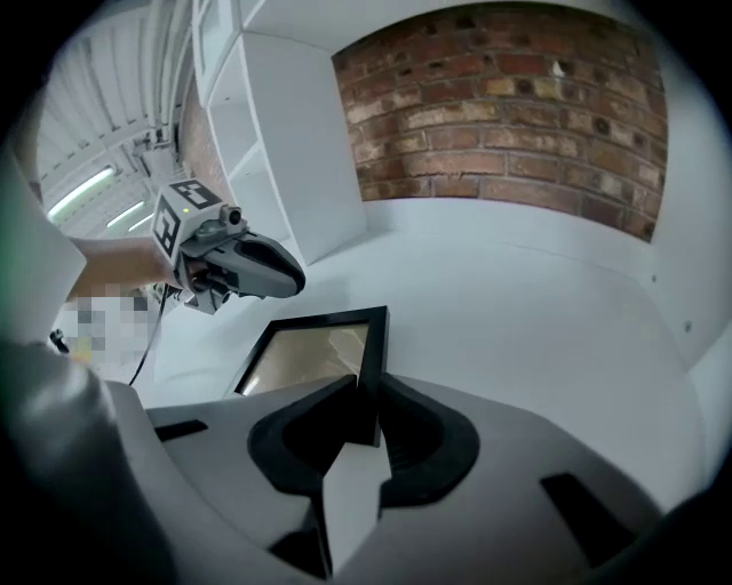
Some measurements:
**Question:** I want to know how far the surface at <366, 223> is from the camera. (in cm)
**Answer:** 48.0

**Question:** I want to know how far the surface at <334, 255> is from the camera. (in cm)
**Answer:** 37.5

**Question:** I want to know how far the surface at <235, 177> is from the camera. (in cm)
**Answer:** 34.3

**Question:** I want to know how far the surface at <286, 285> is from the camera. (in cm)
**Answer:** 16.5

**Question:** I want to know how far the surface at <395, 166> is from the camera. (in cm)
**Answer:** 41.5

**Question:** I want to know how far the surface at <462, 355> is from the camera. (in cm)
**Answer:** 13.7

